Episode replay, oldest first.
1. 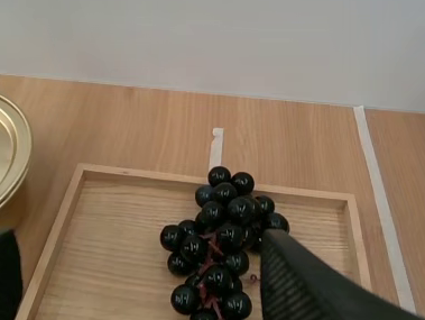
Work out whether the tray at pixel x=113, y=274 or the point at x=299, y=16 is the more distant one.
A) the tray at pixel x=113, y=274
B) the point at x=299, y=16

B

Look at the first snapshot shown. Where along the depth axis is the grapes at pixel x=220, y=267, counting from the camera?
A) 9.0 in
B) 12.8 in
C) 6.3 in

B

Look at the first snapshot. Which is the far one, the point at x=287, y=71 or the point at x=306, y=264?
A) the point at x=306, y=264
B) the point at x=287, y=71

B

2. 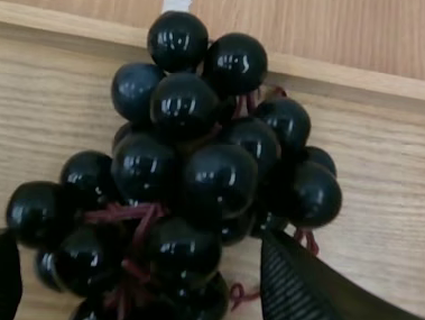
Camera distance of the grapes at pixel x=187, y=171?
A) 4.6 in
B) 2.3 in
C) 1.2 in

A

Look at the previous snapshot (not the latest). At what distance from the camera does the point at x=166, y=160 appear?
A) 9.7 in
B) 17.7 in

B

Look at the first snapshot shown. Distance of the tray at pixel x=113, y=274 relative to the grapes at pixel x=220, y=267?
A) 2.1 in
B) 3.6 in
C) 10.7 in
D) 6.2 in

B

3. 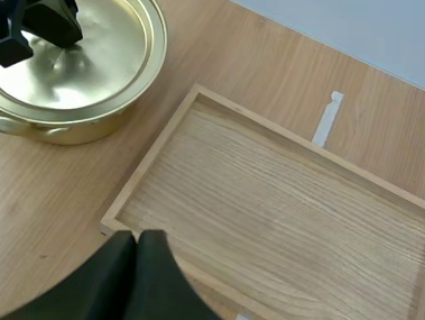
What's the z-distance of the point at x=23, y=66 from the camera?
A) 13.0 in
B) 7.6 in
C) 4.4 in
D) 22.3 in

A

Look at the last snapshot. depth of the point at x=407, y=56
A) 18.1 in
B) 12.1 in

A

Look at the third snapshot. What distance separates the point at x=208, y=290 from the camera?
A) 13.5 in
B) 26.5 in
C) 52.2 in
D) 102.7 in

A

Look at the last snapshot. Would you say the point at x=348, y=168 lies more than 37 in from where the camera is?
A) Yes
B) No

B

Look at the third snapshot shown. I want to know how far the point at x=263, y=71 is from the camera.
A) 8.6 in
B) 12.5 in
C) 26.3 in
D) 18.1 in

D

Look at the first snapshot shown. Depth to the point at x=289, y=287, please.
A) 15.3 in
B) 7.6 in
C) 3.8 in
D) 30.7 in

C

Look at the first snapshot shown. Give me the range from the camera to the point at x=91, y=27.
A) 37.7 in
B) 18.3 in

B

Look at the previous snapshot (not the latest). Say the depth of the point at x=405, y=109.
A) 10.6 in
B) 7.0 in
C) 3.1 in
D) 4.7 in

B

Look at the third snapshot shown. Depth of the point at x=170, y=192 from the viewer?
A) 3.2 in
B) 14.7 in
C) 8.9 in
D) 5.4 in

B

